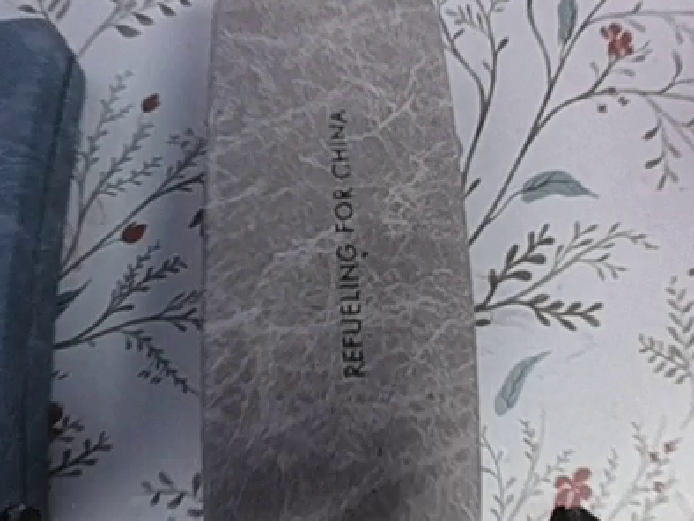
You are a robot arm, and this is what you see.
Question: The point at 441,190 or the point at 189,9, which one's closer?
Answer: the point at 441,190

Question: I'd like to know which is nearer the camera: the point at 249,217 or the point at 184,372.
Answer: the point at 249,217

